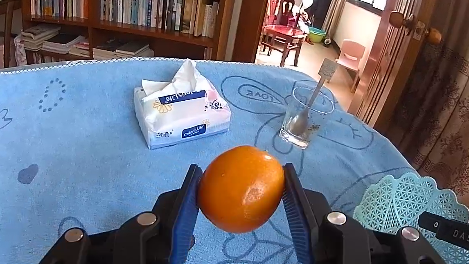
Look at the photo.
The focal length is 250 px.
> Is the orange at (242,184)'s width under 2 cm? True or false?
False.
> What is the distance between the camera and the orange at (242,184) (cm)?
10.1 cm.
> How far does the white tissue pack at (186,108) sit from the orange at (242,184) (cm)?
24.7 cm.
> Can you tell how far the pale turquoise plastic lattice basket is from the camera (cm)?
27.8 cm.
